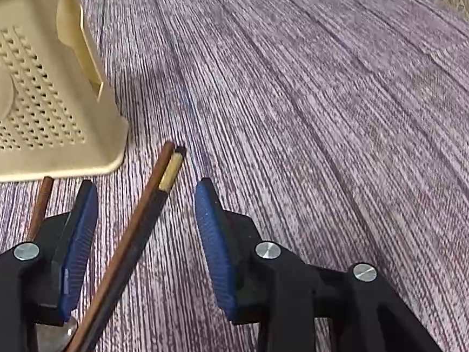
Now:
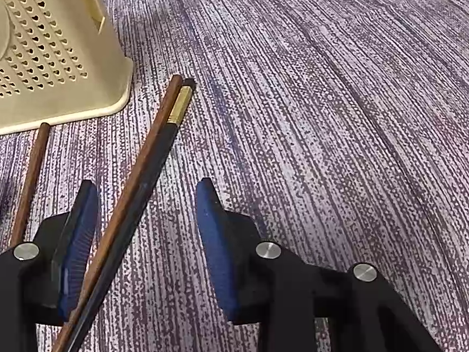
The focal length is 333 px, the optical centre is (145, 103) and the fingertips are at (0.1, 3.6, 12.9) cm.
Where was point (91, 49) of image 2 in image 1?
[89, 118]
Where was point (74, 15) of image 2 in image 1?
[75, 86]
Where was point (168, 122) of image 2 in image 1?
[159, 189]
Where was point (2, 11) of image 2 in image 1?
[7, 78]
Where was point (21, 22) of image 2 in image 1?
[25, 90]
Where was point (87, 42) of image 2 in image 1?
[86, 111]
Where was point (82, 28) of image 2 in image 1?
[82, 98]
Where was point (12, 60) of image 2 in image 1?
[14, 120]
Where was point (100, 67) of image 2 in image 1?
[98, 134]
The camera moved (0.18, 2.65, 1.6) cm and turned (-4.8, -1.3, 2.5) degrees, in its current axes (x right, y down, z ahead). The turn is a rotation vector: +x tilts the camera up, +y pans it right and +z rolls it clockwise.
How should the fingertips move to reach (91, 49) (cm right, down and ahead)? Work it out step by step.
Match in image 1: (89, 118)
Lens distortion: small
Without the rotation = (89, 118) rotated by (4.8, 1.3, -2.5) degrees = (97, 92)
Disparity in y = 92 - 49 = 43 px
Pixels from centre = 92 - 103 = -11 px
Depth = (focal length * move down - pixels from centre * move ahead) / disparity = (333 * 2.65 - (-11) * 1.6) / 43 = (882.45 - (-17.6)) / 43 = 900.05 / 43 = 20.9 cm
Right of the camera = (x - centre x) * depth / focal length = (91 - 145) * 20.9 / 333 = -3.4 cm
Down from the camera = (y - centre y) * depth / focal length = (49 - 103) * 20.9 / 333 = -3.4 cm
From the fingertips = (right, down, depth) - fingertips = (-3.4, -3.4, 20.9) - (0.1, 3.6, 12.9) = (-3.5, -7.0, 8.0) cm
Between the fingers? no
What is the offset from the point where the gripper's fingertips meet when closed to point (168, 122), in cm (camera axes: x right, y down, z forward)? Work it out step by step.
Match in image 1: (159, 189)
Lens distortion: small
Without the rotation = (159, 189) rotated by (4.8, 1.3, -2.5) degrees = (169, 159)
Disparity in y = 159 - 122 = 37 px
Pixels from centre = 159 - 103 = 56 px
Depth = (focal length * move down - pixels from centre * move ahead) / disparity = (333 * 2.65 - 56 * 1.6) / 37 = (882.45 - 89.6) / 37 = 792.85 / 37 = 21.4 cm
Right of the camera = (x - centre x) * depth / focal length = (168 - 145) * 21.4 / 333 = 1.5 cm
Down from the camera = (y - centre y) * depth / focal length = (122 - 103) * 21.4 / 333 = 1.2 cm
From the fingertips = (right, down, depth) - fingertips = (1.5, 1.2, 21.4) - (0.1, 3.6, 12.9) = (1.4, -2.4, 8.5) cm
Between the fingers? no
